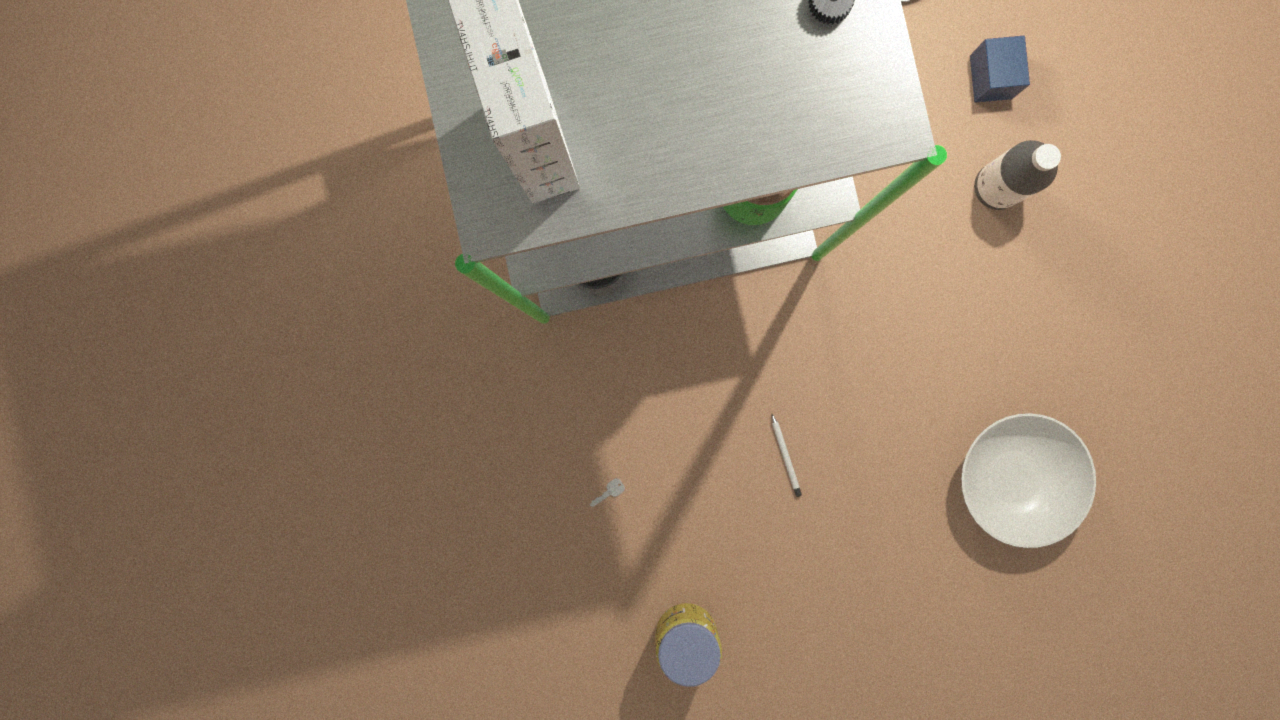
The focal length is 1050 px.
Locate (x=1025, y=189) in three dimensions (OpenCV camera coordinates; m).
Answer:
(0.483, -0.214, 1.320)

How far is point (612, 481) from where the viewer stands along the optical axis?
1.442 metres

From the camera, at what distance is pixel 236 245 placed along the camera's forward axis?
146.2cm

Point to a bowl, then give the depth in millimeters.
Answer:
[1028,480], 1435 millimeters

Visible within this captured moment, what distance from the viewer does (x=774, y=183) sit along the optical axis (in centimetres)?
84.0

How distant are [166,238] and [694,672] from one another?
3.044ft

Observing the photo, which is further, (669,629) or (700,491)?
(700,491)

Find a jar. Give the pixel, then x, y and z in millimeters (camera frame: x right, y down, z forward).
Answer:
(688,645), at (60, 356, 1314)

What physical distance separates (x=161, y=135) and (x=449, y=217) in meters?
0.419

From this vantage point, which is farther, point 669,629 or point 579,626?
point 579,626

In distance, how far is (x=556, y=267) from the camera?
1.142 meters

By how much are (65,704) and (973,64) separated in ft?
4.998

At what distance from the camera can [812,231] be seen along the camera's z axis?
1441 millimetres

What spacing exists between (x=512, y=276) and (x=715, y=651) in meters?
0.538

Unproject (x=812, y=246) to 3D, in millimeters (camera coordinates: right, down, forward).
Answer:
(236, -155, 1441)

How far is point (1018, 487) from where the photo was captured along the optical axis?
1434 millimetres

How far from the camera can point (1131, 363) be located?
1.442 meters

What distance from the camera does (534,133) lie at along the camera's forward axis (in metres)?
0.644

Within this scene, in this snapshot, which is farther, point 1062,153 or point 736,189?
point 1062,153
